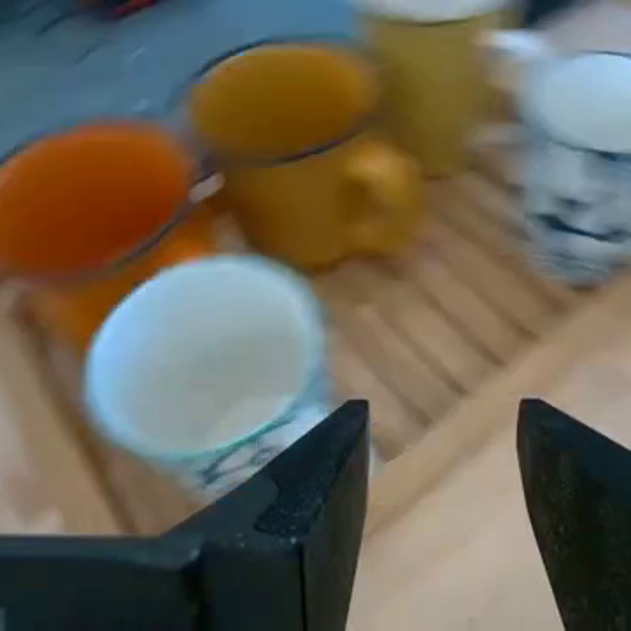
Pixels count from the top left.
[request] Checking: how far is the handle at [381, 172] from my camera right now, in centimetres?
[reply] 29 cm
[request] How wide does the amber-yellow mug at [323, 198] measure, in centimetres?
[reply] 8 cm
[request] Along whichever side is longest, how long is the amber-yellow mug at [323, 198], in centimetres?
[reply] 13 cm
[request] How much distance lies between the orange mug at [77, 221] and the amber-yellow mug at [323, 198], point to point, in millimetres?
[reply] 131 mm
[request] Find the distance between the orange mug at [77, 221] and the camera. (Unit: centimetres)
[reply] 30 cm
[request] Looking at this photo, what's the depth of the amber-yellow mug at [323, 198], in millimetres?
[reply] 298 mm
